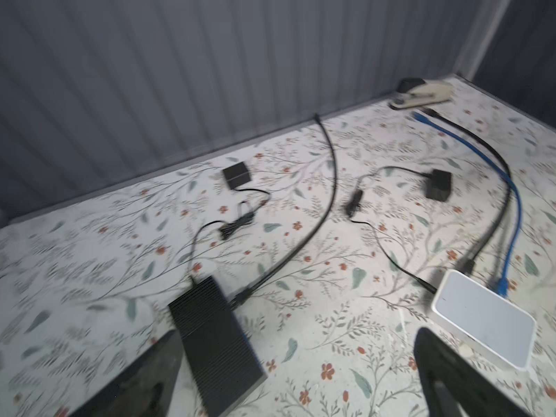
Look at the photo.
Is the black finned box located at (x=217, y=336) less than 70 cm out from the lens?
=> yes
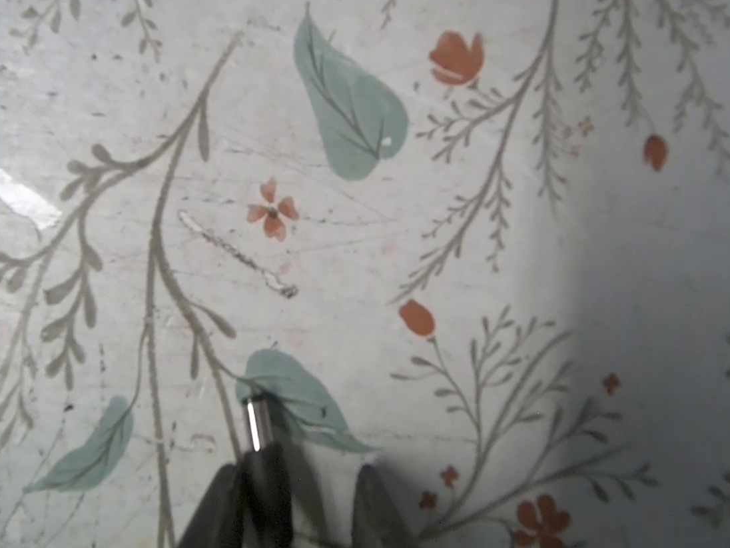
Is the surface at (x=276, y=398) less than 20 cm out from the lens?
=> yes
